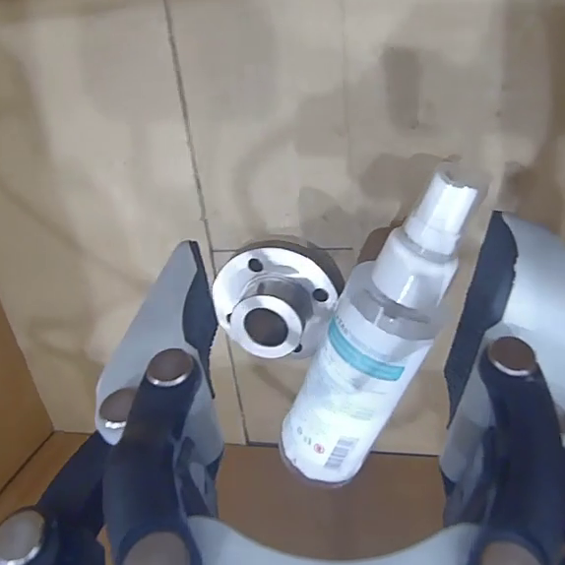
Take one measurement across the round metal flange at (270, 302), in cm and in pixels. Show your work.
True span ≈ 5.2 cm
Edges: (246, 352), (298, 244)
Apparent span = √((298 - 246)² + (352 - 244)²) = 120 px
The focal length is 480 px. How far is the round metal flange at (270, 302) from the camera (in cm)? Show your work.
Distance from the camera = focal length × true span / apparent span = 480 × 5.2 / 120 = 20.8 cm
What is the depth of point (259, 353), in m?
0.208
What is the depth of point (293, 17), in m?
0.174
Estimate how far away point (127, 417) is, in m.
0.085
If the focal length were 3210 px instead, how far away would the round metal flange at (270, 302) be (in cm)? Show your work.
Distance from the camera = focal length × true span / apparent span = 3210 × 5.2 / 120 = 139.1 cm
